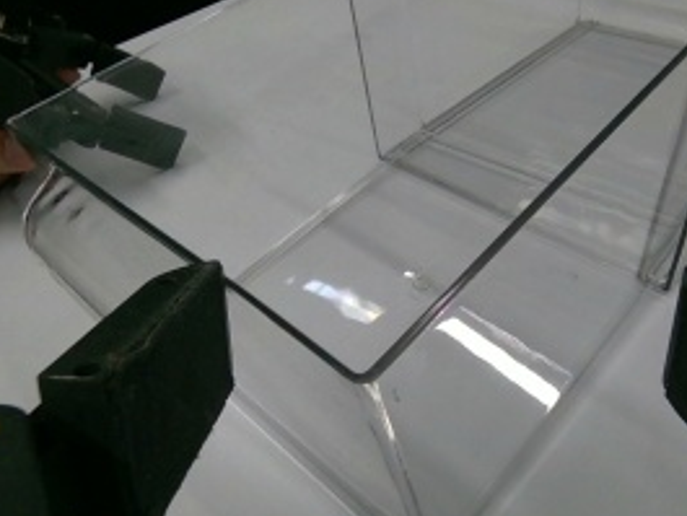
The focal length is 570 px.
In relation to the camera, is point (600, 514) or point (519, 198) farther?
point (519, 198)

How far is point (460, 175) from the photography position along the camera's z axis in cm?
27.1

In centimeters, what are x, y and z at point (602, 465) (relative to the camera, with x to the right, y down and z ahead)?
(7.7, 6.2, 15.9)

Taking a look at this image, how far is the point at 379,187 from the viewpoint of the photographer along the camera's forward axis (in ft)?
0.91

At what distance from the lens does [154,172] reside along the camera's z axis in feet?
0.76

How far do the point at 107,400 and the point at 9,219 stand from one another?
30.3 cm

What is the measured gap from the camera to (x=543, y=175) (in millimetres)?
258

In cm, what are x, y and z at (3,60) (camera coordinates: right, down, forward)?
(-15.6, -9.1, 27.9)

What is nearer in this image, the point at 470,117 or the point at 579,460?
the point at 579,460

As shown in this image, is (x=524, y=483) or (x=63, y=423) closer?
(x=63, y=423)

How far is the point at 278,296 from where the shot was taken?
0.24 m

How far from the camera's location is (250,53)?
23.6 cm

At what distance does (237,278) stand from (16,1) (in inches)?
6.97

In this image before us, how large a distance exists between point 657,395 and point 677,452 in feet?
0.06

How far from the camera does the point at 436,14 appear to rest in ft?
0.84

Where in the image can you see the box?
(462, 315)

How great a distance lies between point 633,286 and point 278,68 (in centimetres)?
17.0

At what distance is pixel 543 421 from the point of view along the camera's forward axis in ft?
0.57
